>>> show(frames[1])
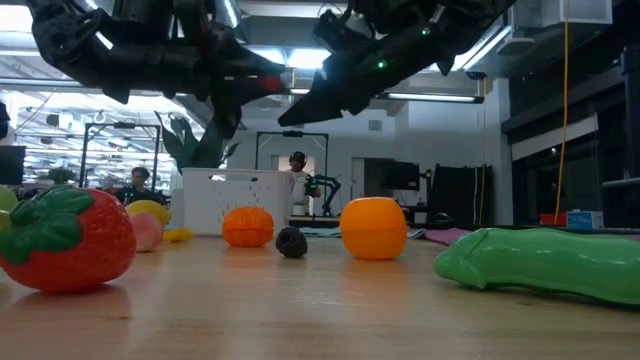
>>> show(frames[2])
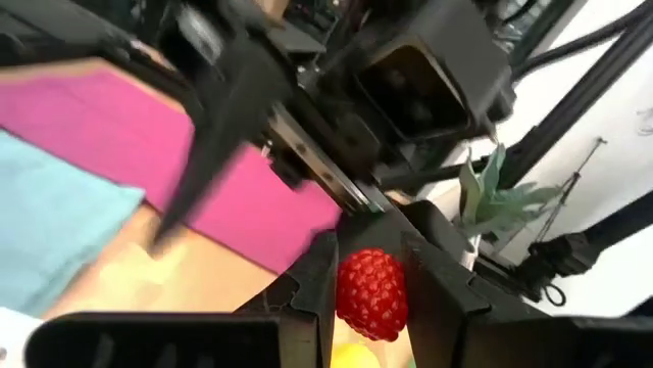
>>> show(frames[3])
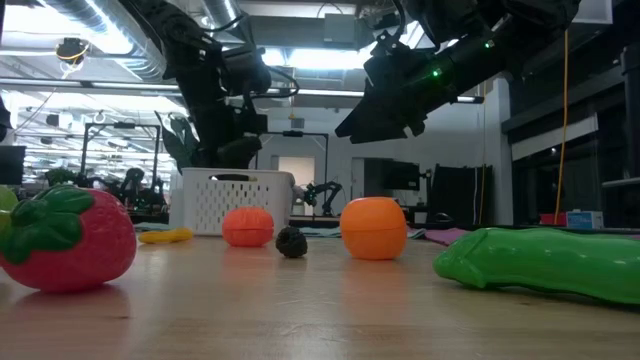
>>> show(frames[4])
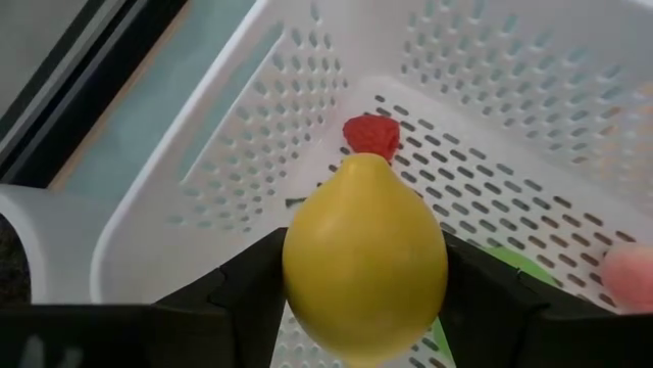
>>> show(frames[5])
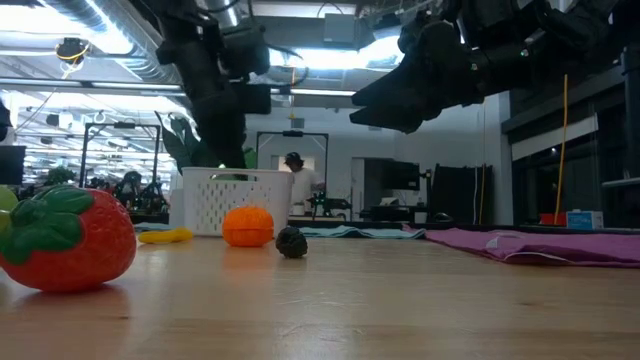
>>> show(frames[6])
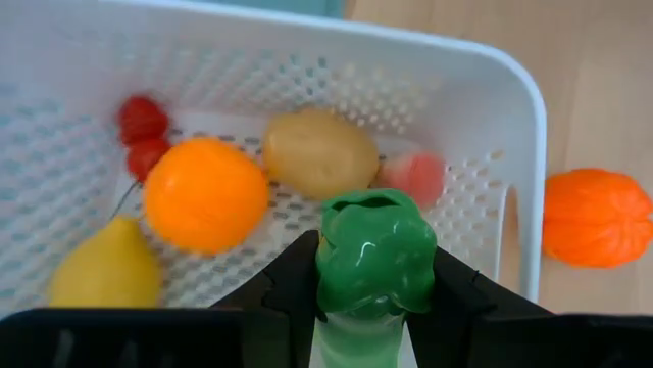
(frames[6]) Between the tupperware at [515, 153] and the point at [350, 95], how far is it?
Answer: 7.2cm
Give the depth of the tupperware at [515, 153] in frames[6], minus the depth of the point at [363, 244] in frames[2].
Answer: -3.5cm
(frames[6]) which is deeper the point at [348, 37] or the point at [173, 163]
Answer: The point at [173, 163]
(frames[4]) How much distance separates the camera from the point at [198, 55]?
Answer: 19.6cm
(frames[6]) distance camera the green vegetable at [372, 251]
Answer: 7.3cm
